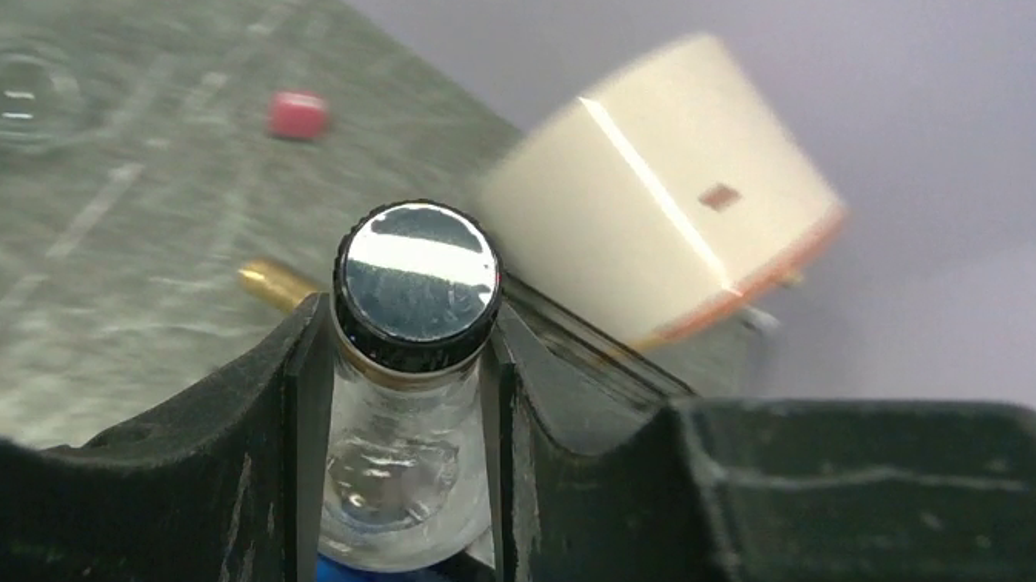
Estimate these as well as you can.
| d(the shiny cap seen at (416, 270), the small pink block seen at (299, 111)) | 48 cm |
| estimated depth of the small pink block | 56 cm |
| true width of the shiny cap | 3 cm |
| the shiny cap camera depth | 11 cm |
